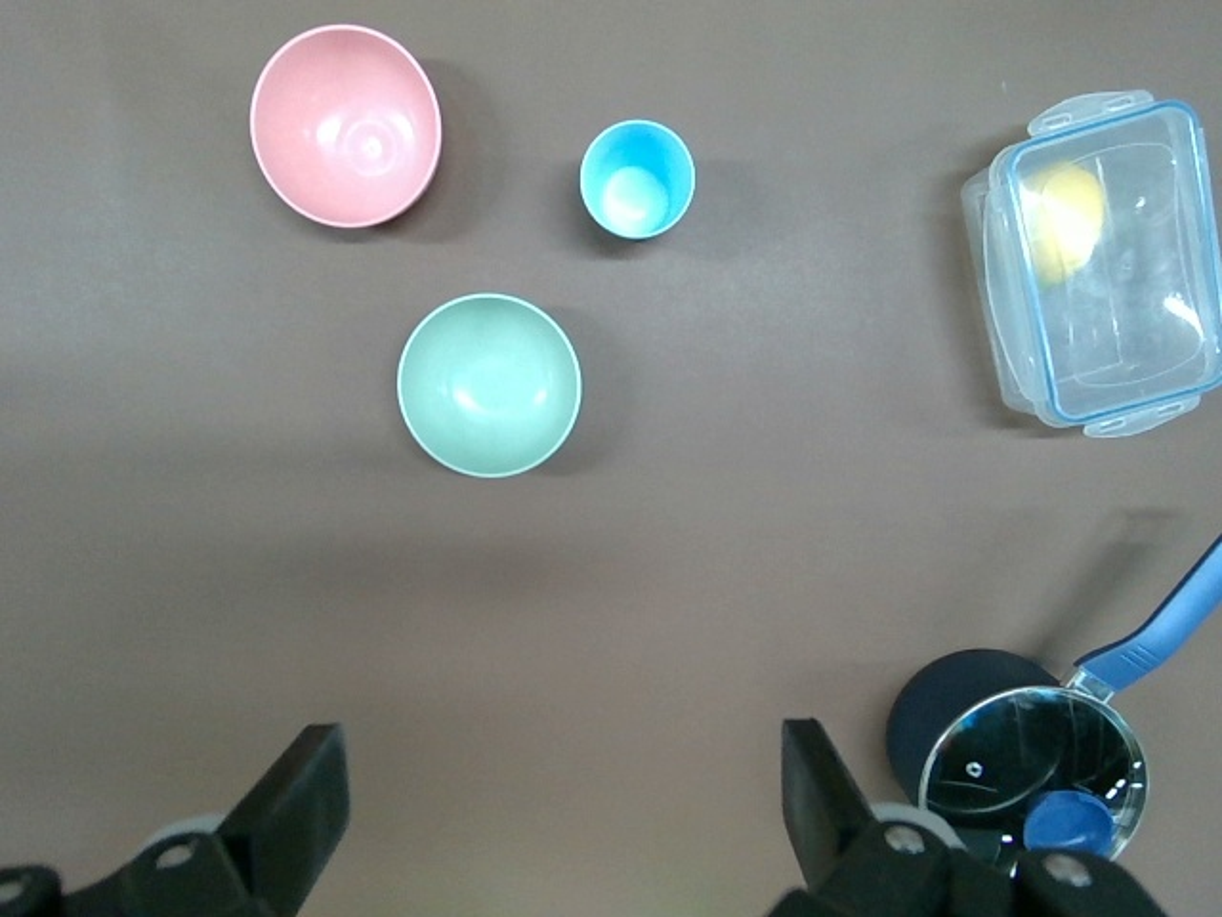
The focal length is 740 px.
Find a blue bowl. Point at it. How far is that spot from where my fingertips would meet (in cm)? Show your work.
Where the fingertips would meet: at (567, 730), depth: about 16.4 cm
Blue bowl: at (638, 170), depth: about 57.6 cm
Forward = object depth - fingertip depth = 57.6 - 16.4 = 41.2 cm
Right of the fingertips: about 2.9 cm
Down from the fingertips: about -28.7 cm
Distance = sqrt(forward^2 + right^2 + down^2) = sqrt(41.2^2 + 2.9^2 + (-28.7)^2) = 50.3 cm
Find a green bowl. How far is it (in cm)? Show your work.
Location: (489, 373)
Edge pixels: (398, 384), (581, 384)
Apparent span = 581 - 398 = 183 px
True span: about 13.7 cm
Depth = focal length * true span / apparent span = 740 * 13.7 / 183 = 55.4 cm
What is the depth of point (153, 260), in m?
0.58
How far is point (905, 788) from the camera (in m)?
0.61
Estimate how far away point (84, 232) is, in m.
0.58
